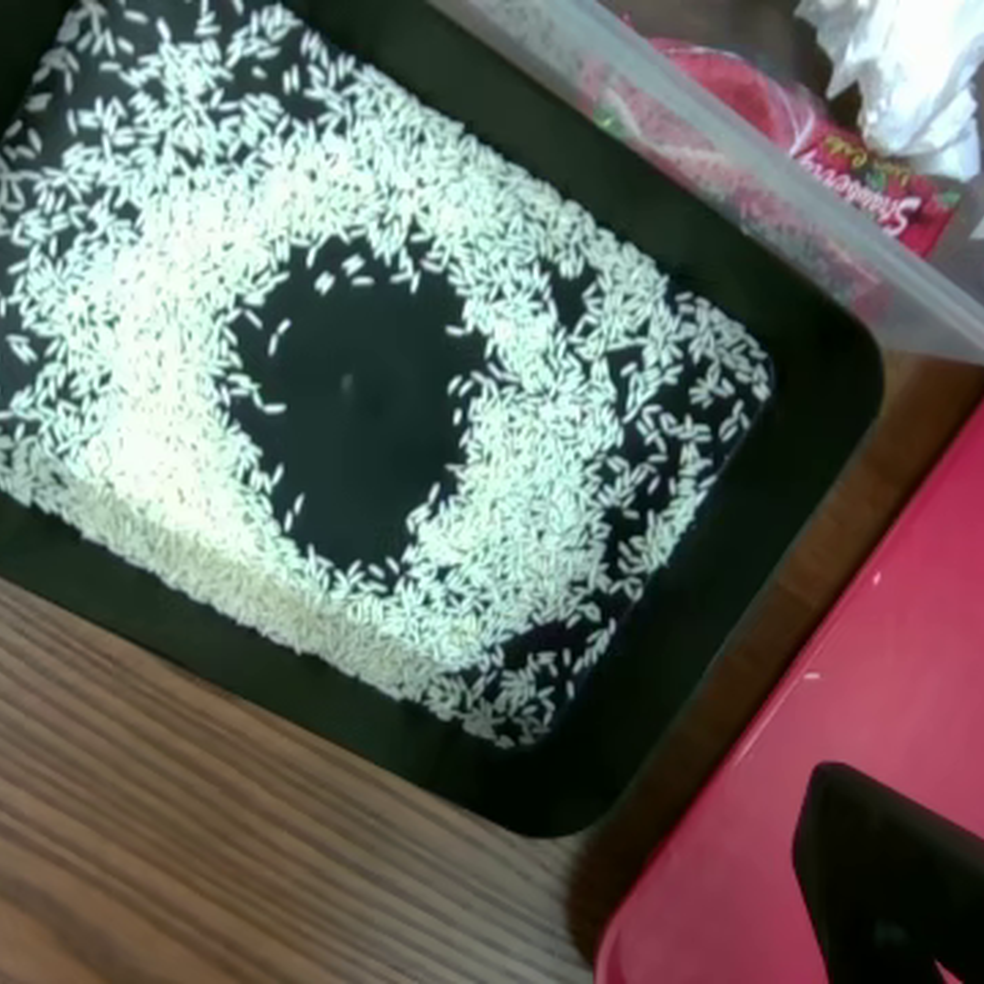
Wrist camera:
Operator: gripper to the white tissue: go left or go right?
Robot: The side of the gripper that the white tissue is on is the right.
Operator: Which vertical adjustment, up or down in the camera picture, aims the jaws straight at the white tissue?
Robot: In the wrist camera frame, the gripper points at the white tissue by going up.
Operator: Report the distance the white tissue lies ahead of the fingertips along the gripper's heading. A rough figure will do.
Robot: Along the gripper's pointing direction, the white tissue lies ahead of the fingertips by 21 cm.
